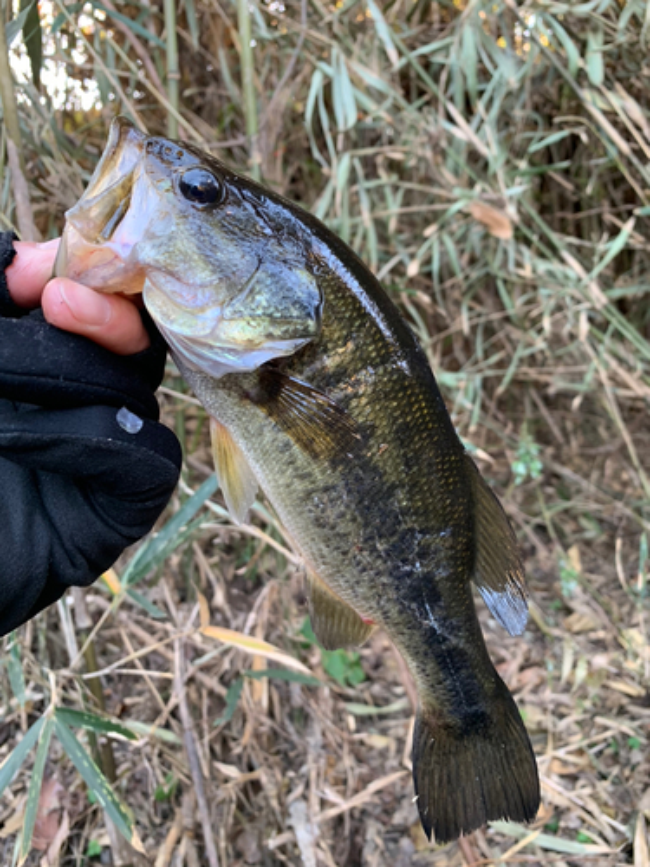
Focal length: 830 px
How far does the camera sit from the green leaf at (96, 781)?
=> 42.7 cm.
